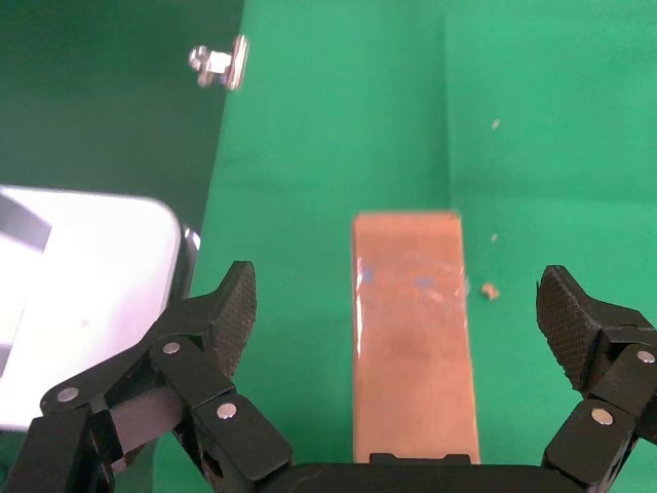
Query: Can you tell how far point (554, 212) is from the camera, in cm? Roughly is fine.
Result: I'd estimate 46 centimetres.
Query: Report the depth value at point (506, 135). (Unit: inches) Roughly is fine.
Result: Its depth is about 20 inches.
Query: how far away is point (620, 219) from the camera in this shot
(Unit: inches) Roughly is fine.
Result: That's 18 inches.
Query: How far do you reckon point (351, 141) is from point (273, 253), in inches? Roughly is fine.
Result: About 6 inches apart.
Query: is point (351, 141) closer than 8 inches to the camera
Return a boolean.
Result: false
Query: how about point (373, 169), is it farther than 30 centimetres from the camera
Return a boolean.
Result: true
